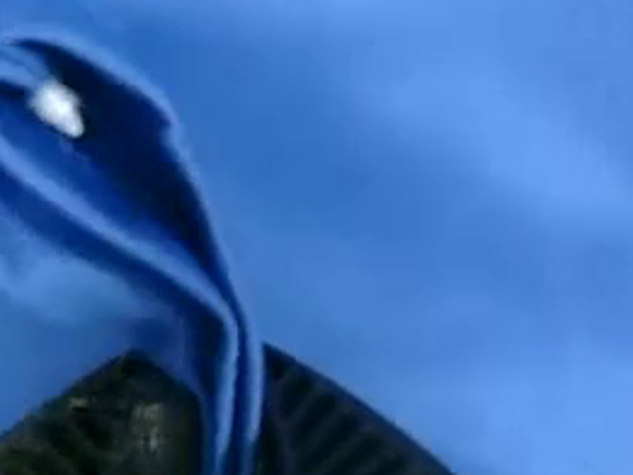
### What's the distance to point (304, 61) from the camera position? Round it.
Depth: 16 cm.

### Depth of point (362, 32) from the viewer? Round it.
Around 16 cm.

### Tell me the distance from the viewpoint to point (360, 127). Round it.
Estimated at 16 cm.

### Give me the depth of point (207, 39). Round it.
Roughly 15 cm.

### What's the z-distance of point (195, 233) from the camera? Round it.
Somewhere near 14 cm.

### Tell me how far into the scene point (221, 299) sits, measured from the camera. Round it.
Around 13 cm.

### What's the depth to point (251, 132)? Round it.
Depth: 16 cm.

